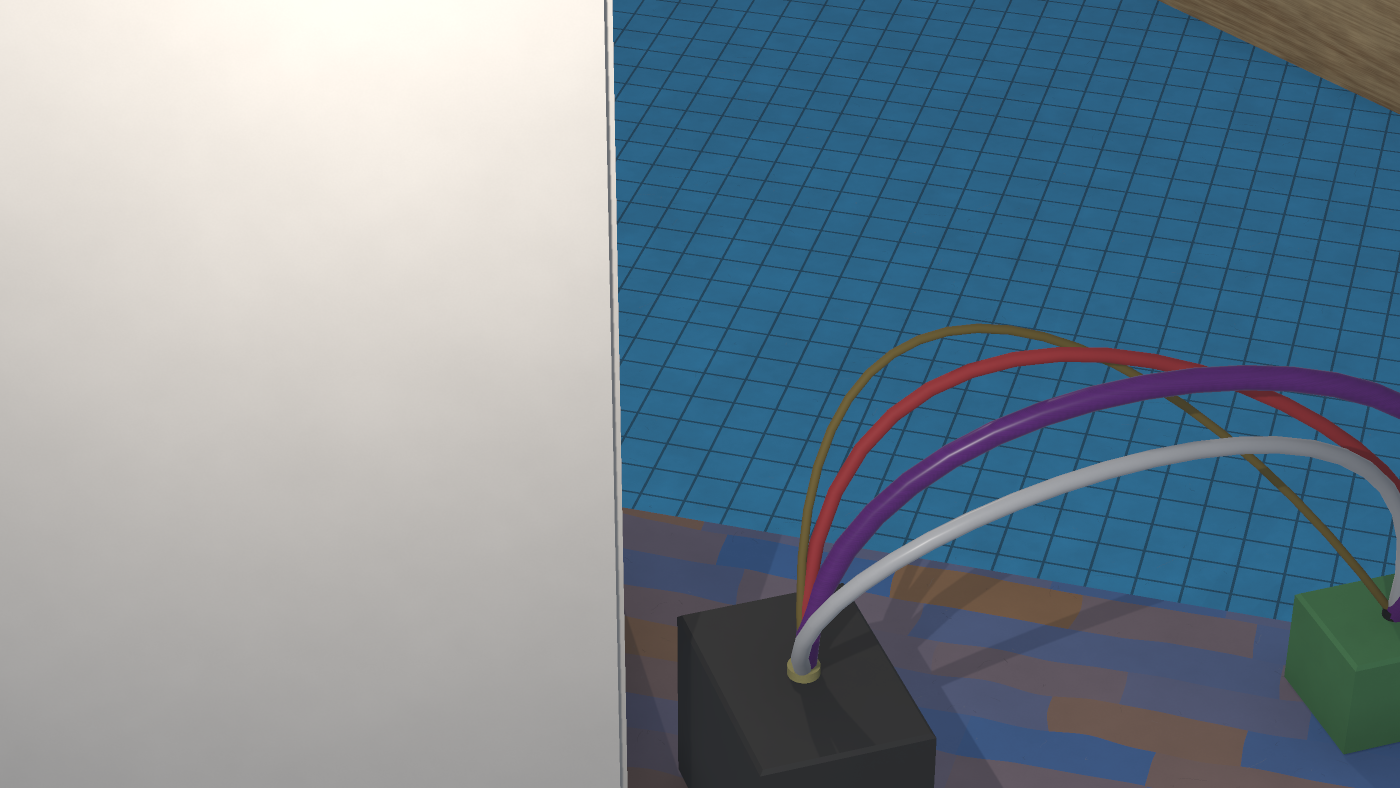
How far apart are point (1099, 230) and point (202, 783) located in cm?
250.4

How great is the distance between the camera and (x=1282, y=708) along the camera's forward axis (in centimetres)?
167.5

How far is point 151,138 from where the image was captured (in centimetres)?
123.6

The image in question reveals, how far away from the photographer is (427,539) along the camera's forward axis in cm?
135.3

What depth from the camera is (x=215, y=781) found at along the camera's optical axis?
1.42 meters

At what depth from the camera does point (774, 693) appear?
1524 millimetres

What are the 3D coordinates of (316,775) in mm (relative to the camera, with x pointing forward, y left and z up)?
(1423, 173, -172)

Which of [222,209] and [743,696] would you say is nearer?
[222,209]

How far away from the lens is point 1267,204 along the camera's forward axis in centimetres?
384.5

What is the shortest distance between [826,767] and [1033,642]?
268 mm

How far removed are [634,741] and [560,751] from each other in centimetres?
23.2

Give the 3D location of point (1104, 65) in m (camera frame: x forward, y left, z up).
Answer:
(4.144, -0.532, 0.432)

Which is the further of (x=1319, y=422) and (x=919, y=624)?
(x=919, y=624)

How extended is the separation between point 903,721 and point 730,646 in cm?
10.0

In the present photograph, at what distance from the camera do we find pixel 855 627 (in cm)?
156.6

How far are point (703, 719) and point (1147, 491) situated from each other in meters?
1.85

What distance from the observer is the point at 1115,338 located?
359.6cm

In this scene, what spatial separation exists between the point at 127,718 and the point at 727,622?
320mm

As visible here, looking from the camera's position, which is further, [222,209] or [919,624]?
[919,624]

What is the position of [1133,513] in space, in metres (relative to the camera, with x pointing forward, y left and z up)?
(3.314, -0.456, -0.126)

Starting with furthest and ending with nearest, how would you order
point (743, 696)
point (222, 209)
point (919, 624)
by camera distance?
point (919, 624) → point (743, 696) → point (222, 209)

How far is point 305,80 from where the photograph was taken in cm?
122.7

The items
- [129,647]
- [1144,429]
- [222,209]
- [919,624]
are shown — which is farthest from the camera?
[1144,429]
